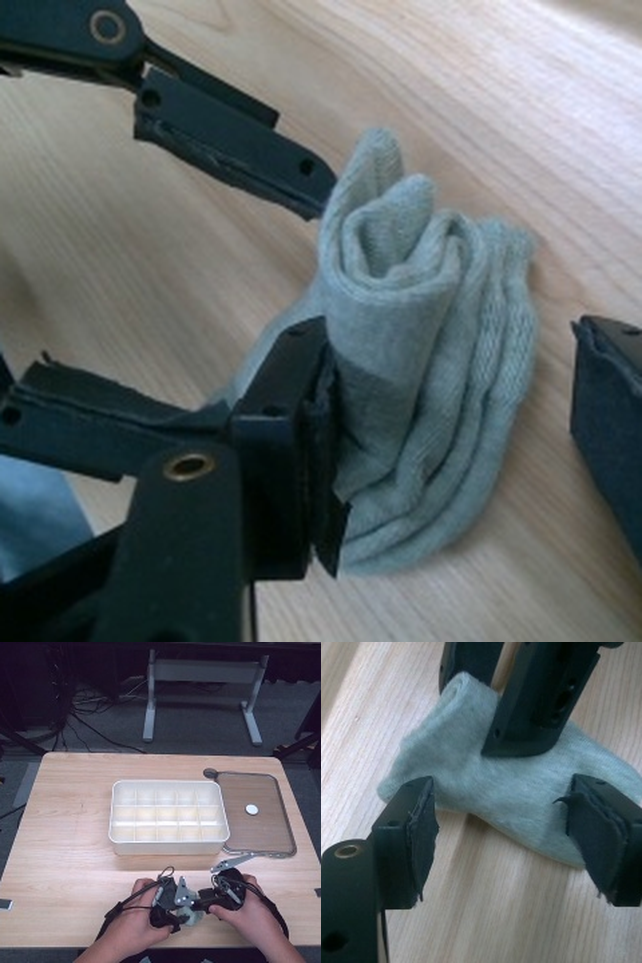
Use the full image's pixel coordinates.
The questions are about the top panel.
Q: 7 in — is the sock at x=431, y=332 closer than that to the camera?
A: Yep
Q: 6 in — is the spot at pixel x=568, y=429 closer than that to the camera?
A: Yep
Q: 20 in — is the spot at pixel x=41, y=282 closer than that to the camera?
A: Yep
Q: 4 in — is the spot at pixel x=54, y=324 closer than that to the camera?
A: Nope
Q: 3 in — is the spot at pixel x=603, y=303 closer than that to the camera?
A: Nope
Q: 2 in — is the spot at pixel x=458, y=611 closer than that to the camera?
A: Nope
